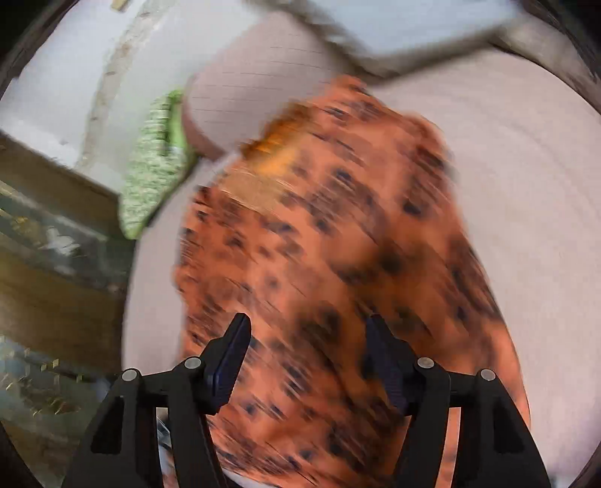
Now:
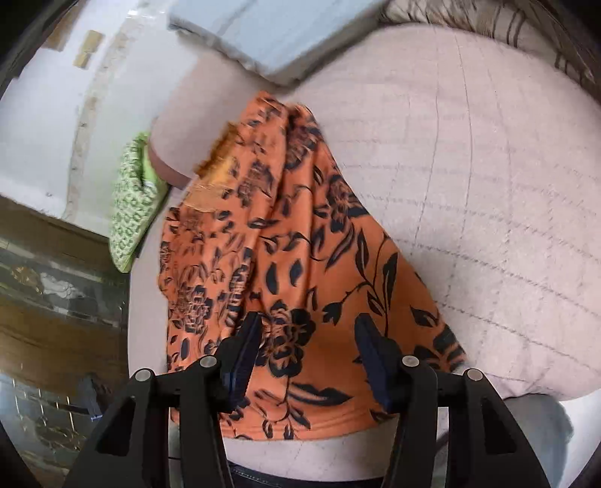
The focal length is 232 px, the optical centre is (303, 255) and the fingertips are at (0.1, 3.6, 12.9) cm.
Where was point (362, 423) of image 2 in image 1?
out of view
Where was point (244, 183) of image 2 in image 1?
[320, 194]
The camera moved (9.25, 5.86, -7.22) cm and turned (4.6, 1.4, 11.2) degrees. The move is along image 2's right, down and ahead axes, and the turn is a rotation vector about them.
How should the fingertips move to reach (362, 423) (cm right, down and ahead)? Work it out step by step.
In image 1: out of view, so can't triangulate
Estimated depth ≈ 13.5 cm
Right of the camera ≈ 4.4 cm
Down from the camera ≈ 12.5 cm
Offset = (right, down, depth) - fingertips = (4.4, 12.5, 13.5) - (0.1, 3.6, 12.9) = (4.3, 8.9, 0.6) cm
Between the fingers? no
